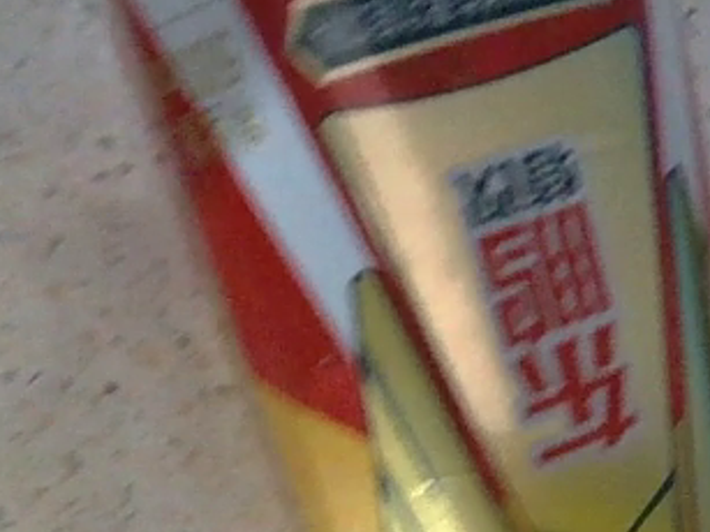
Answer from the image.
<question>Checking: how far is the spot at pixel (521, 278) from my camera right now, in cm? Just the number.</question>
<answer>9</answer>
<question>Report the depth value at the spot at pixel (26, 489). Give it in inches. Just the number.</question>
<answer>6</answer>
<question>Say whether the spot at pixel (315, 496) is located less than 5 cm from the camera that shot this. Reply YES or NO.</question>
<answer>NO</answer>
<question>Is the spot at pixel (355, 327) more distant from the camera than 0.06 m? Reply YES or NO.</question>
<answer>YES</answer>
